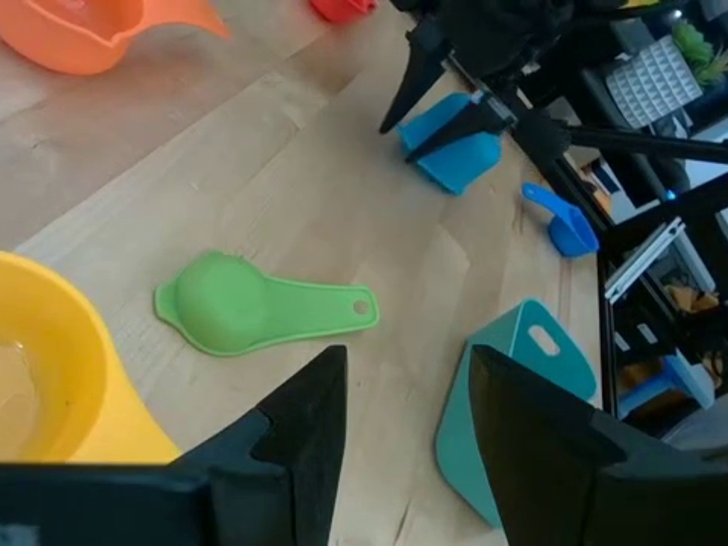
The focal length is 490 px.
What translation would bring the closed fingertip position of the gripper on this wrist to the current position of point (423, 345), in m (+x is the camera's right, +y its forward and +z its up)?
(0.036, 0.263, -0.035)

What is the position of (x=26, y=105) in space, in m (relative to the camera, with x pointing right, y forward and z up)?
(-0.167, 0.240, 0.083)

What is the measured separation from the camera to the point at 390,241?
396mm

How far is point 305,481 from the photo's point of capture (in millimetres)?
65

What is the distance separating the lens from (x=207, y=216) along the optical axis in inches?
11.41

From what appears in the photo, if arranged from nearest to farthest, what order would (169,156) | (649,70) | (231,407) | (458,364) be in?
(231,407), (169,156), (458,364), (649,70)

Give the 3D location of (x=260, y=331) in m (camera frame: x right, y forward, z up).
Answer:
(-0.055, 0.259, -0.031)

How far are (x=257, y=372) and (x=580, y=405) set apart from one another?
21.3 centimetres

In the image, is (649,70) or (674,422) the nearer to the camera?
(649,70)

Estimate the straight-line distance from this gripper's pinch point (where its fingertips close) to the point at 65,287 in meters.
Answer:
0.12

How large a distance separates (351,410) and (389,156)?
9.45 inches

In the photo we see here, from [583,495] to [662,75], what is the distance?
1.09 metres

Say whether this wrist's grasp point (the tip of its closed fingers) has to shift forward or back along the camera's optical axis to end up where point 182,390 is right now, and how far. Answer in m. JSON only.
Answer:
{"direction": "forward", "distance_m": 0.122}

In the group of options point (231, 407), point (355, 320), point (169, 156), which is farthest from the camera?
point (355, 320)

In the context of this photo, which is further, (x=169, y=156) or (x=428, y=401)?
(x=428, y=401)

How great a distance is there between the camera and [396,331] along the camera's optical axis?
0.36 m

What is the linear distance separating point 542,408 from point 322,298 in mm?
250

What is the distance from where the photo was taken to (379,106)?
18.53 inches

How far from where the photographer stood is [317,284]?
0.32m

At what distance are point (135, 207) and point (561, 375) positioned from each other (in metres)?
0.34

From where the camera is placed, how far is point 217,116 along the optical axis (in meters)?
0.33

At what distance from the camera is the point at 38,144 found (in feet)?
0.77

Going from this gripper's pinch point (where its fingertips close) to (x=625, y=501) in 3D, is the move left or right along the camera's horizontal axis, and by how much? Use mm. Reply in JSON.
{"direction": "right", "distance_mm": 19}

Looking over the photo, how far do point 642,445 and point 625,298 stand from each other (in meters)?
0.81

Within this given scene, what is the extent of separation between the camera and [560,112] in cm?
103.1

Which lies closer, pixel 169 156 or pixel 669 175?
pixel 169 156

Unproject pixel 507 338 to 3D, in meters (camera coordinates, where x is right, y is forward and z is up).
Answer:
(0.101, 0.345, -0.046)
